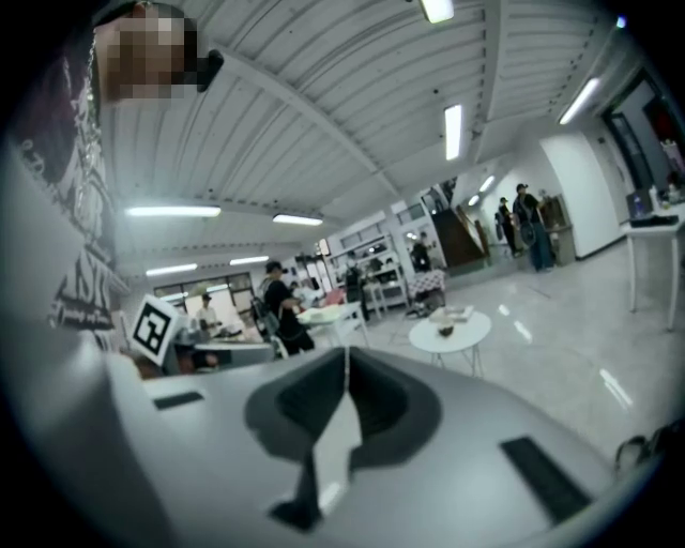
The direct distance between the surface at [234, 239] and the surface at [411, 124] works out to 4396 millimeters.
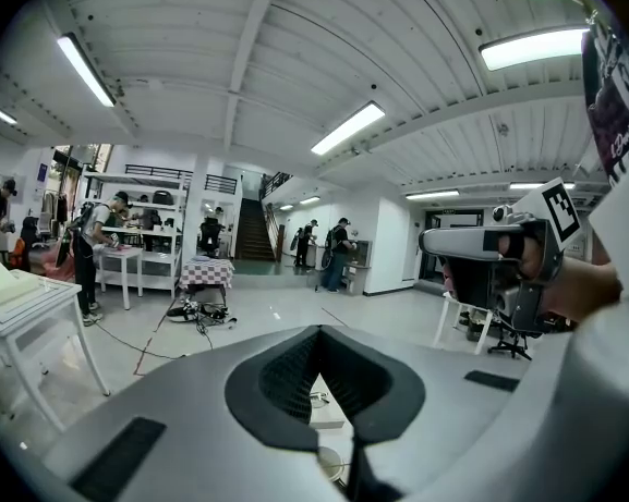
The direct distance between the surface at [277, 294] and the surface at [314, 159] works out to 2925 millimeters.
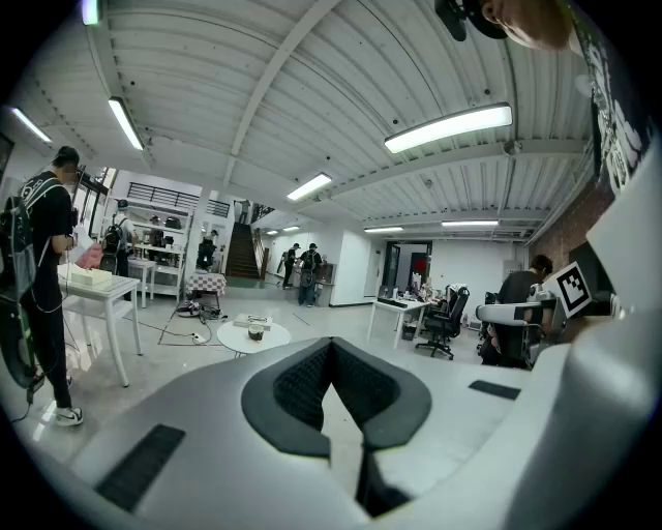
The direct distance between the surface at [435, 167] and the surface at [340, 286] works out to 3788 millimeters.
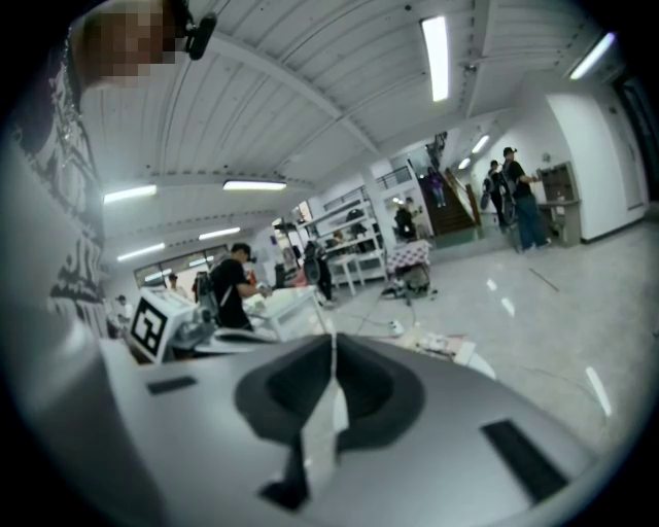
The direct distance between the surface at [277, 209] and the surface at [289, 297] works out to 4220 millimeters.
